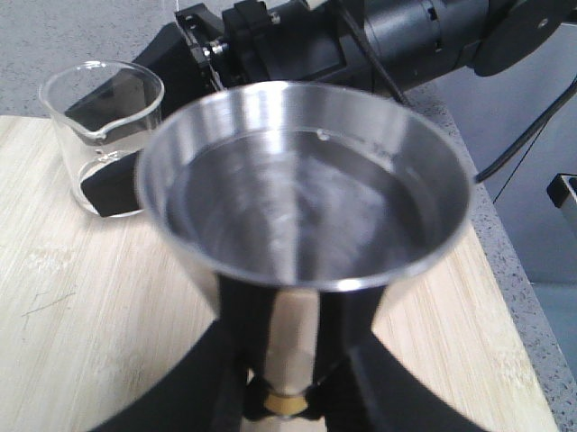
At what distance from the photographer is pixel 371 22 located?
0.218 m

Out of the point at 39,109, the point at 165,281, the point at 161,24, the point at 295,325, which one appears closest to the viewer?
the point at 295,325

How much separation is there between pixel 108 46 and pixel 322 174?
0.342 meters

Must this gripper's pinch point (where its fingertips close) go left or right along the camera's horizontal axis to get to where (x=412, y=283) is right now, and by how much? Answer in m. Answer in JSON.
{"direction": "right", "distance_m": 0.018}

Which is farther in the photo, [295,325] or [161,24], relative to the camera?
[161,24]

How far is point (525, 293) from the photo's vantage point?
0.815 ft

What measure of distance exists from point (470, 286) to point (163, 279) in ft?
0.490

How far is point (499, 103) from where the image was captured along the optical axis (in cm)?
83.2

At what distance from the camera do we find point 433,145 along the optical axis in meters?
0.082

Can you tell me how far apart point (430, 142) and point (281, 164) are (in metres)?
0.031

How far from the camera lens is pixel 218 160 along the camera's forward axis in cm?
9.0

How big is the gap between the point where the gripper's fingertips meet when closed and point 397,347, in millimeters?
98

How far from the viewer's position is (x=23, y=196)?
227 millimetres

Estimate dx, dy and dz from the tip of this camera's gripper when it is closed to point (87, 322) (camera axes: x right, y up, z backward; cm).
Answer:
(-8.2, -1.8, -6.8)

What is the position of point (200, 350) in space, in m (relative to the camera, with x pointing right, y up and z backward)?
(-0.016, -0.028, -0.083)

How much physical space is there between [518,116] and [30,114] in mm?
829

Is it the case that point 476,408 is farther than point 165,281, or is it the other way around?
point 165,281

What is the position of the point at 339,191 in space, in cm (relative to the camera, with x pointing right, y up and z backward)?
(1.1, 0.1, -9.8)

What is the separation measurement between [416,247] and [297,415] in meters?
0.049

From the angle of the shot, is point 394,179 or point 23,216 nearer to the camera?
point 394,179

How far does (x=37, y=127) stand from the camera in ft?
0.867

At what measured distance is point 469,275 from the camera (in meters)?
0.228

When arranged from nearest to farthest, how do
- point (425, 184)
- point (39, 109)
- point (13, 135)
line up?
point (425, 184) → point (13, 135) → point (39, 109)

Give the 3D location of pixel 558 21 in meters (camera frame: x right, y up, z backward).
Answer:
(0.155, 0.102, -0.258)

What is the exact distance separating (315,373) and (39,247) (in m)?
0.171

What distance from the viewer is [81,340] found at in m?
0.179

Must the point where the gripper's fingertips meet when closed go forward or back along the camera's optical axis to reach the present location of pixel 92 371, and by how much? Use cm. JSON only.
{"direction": "forward", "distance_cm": 5.5}
